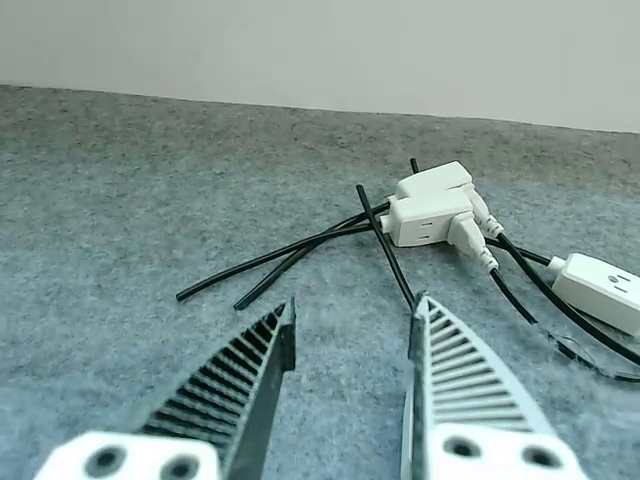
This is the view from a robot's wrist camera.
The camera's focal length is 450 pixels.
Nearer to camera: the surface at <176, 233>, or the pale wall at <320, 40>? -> the surface at <176, 233>
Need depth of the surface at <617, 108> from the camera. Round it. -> 44 centimetres
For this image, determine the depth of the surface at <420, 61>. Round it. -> 43 centimetres
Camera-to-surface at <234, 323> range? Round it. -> 25 centimetres
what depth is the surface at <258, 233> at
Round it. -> 31 centimetres
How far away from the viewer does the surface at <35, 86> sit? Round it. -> 46 centimetres
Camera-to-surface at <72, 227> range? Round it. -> 31 centimetres
